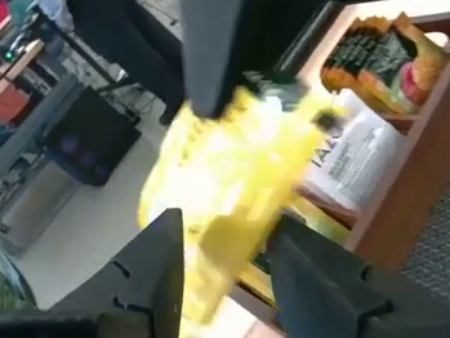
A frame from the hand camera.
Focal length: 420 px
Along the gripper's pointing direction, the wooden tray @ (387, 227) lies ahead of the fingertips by 132 mm.
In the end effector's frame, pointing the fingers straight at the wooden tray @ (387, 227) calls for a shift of 111 mm right and 75 mm down.
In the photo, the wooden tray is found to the right of the gripper.
